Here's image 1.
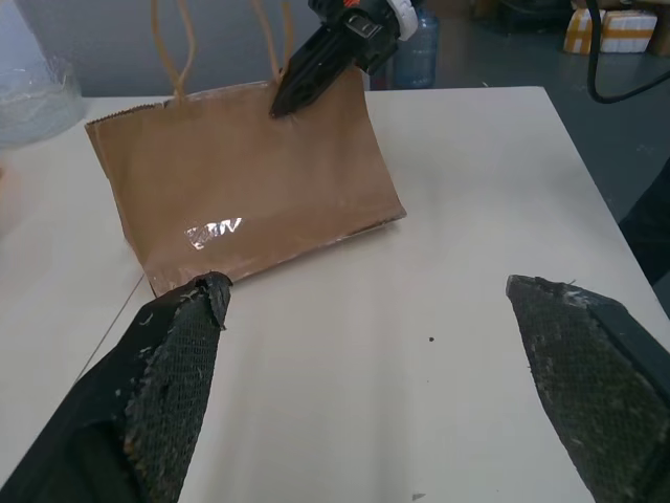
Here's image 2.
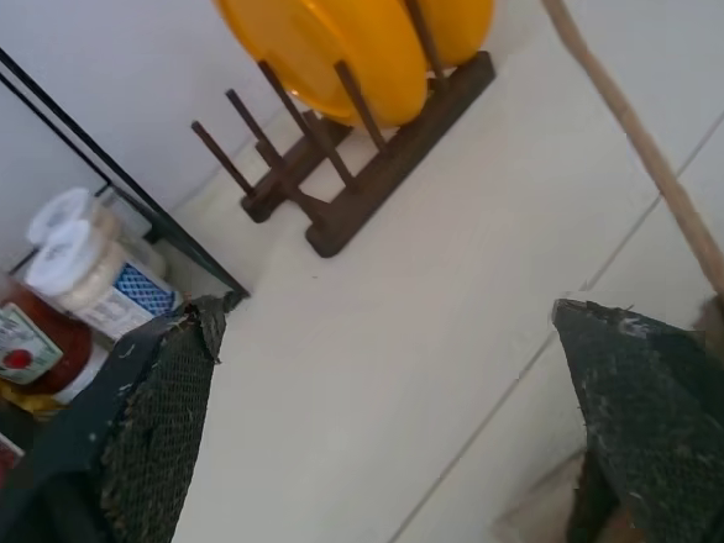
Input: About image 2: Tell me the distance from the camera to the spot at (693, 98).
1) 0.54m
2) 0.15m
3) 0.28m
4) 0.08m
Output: 3
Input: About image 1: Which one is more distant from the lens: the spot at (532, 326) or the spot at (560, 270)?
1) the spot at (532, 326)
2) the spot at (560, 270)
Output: 2
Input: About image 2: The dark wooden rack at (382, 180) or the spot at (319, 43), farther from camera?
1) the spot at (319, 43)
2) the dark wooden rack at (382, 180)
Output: 2
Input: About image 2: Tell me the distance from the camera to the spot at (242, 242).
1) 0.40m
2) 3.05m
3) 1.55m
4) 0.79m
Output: 1
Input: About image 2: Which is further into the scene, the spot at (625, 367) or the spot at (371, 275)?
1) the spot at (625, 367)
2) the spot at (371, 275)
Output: 2
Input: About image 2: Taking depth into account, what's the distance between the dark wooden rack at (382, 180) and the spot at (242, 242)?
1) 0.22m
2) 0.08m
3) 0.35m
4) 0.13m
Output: 4
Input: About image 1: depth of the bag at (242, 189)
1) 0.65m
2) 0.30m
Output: 2
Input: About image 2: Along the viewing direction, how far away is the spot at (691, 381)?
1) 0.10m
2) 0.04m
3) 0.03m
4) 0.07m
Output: 4
